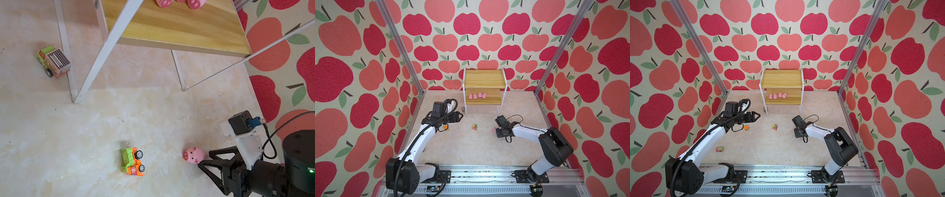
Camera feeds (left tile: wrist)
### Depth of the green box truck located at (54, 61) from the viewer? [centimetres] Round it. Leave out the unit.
24

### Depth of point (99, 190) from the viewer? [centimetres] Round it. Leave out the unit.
25

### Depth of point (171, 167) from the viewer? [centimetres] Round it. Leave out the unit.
36

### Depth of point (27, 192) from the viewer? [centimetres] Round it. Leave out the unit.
19

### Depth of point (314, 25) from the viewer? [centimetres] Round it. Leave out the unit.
66

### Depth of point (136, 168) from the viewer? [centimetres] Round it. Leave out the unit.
28

